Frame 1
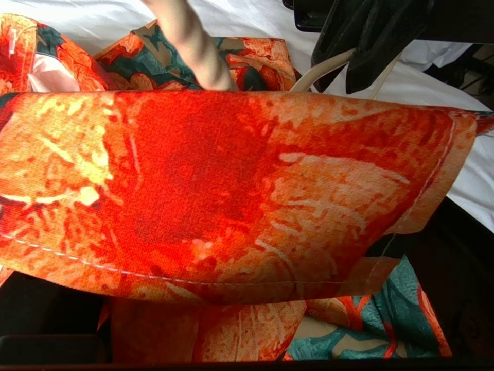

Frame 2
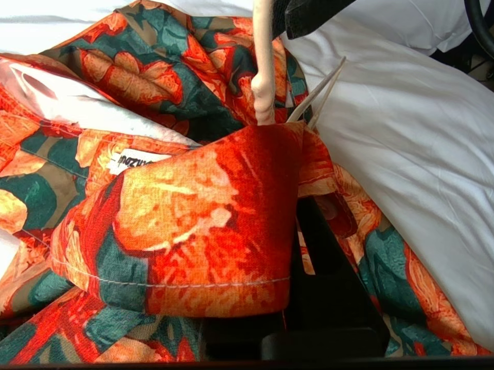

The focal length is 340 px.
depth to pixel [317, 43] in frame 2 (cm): 38
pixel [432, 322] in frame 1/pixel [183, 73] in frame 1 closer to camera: pixel [432, 322] in frame 1
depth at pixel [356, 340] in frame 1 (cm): 24
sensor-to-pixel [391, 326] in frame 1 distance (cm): 25
